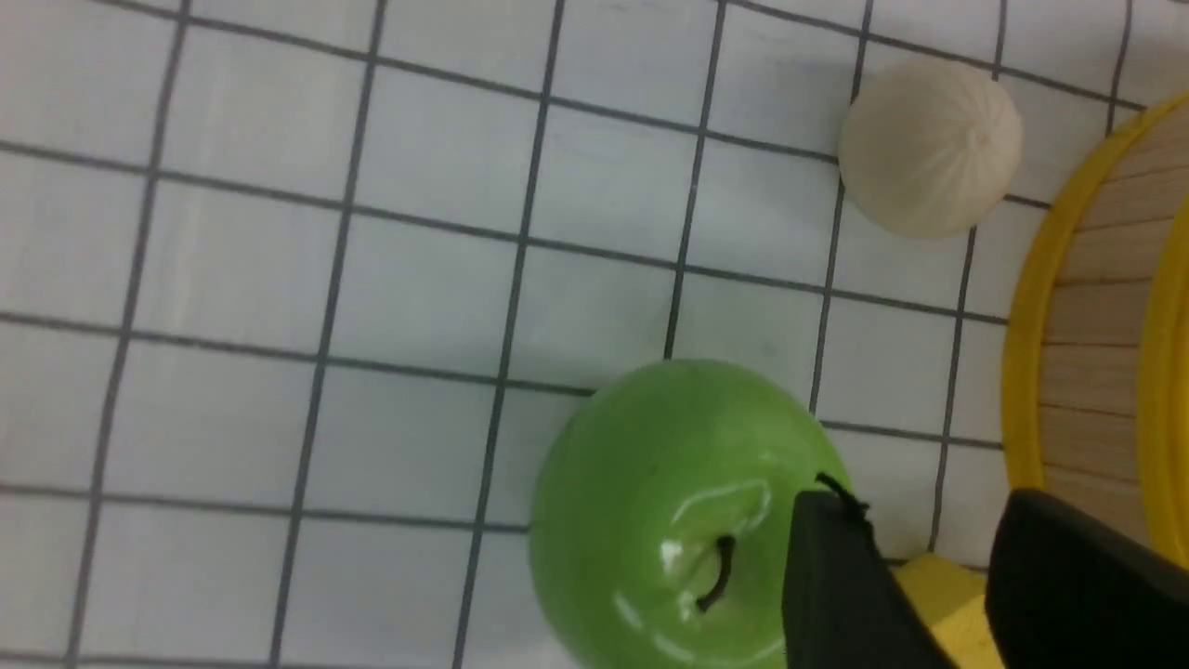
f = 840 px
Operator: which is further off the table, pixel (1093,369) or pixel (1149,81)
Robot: pixel (1093,369)
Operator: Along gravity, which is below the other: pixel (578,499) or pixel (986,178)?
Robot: pixel (986,178)
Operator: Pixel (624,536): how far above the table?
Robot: 6.7 cm
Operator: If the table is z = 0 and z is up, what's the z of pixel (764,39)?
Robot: 0.0 cm
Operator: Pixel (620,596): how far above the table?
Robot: 6.5 cm
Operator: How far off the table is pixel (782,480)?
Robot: 6.9 cm
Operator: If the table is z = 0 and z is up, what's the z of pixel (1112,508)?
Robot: 4.0 cm
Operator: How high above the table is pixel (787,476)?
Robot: 6.9 cm
